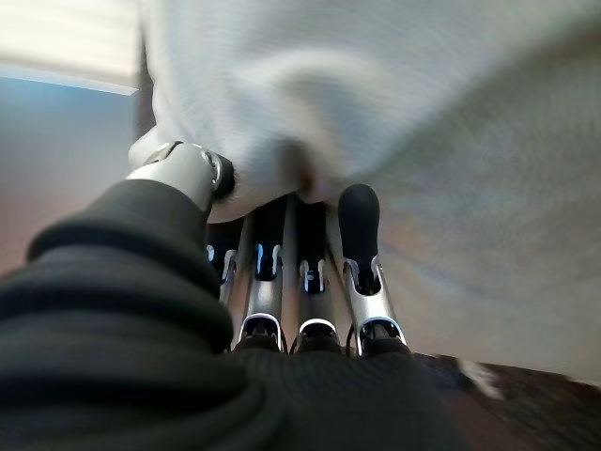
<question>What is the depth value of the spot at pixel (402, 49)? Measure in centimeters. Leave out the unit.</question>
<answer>10.4</answer>
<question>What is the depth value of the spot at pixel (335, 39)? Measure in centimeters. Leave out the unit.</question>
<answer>10.6</answer>
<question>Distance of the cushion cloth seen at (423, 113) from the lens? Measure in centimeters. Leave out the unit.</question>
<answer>10.4</answer>
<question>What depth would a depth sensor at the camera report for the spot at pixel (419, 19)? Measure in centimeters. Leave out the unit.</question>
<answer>10.0</answer>
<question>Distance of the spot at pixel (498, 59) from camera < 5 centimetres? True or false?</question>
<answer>false</answer>
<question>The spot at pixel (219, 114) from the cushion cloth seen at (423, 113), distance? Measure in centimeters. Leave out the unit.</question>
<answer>7.4</answer>
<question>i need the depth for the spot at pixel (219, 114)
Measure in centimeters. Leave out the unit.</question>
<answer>11.4</answer>
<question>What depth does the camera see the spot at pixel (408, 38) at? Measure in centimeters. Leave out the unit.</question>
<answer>10.3</answer>
